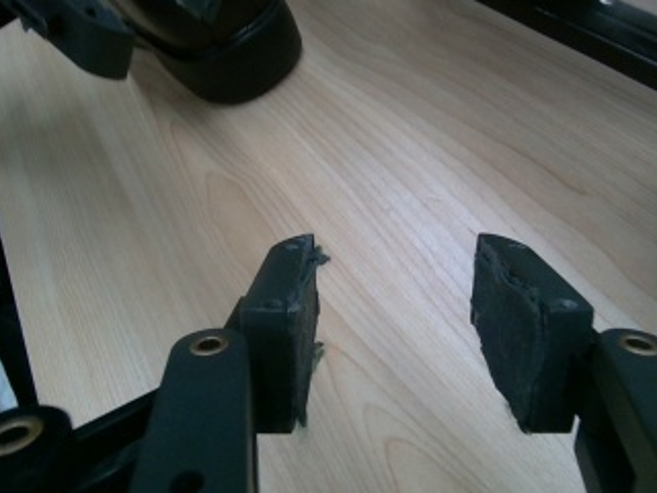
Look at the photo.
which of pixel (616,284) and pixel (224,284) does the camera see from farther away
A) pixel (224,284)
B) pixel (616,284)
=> A) pixel (224,284)
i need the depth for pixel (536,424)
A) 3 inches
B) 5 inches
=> A) 3 inches
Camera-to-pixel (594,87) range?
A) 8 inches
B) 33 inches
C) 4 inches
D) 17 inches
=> A) 8 inches
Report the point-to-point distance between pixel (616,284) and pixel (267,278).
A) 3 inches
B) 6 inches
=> B) 6 inches
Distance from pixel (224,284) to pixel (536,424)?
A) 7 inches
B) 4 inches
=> A) 7 inches
